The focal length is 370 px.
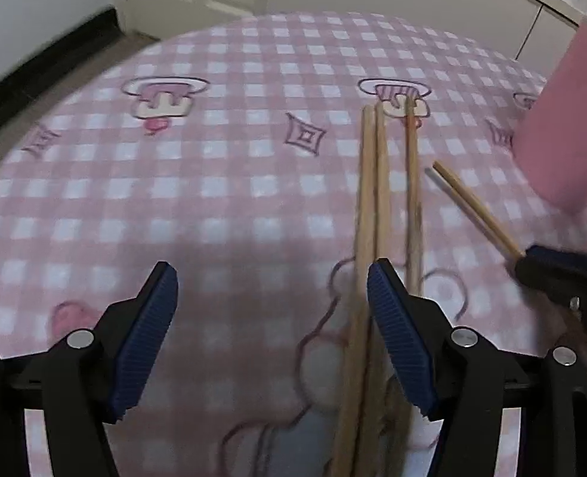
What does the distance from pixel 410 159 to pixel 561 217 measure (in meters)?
0.114

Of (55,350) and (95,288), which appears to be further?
(95,288)

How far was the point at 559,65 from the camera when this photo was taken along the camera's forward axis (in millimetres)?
163

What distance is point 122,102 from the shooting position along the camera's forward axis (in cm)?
19.1

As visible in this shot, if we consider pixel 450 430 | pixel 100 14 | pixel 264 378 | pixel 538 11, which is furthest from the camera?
pixel 100 14

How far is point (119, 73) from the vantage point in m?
0.203

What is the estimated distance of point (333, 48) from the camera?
0.796 ft

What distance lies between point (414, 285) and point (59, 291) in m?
0.153

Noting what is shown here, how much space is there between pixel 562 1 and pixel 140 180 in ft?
1.560

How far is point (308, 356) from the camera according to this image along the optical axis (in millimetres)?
140

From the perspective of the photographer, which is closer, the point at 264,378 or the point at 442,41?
the point at 264,378

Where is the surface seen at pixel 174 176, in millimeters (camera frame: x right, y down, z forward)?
(-58, -29, 171)

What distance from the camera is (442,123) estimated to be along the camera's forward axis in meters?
0.216

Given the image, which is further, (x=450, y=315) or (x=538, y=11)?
(x=538, y=11)

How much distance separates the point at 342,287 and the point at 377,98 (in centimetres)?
13.1

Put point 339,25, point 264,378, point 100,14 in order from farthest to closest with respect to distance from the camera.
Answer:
point 100,14
point 339,25
point 264,378

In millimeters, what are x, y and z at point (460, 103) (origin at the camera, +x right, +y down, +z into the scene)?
(121, -91, 230)

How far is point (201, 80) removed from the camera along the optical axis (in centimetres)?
20.8

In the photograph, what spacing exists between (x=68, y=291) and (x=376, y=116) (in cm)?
19.0

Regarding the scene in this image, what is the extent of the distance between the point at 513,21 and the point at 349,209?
14.95 inches

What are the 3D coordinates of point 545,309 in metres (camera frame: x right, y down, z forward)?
(0.133, 0.044, 0.161)

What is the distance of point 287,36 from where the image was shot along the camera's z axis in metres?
0.244

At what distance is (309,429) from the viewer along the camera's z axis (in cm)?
12.6
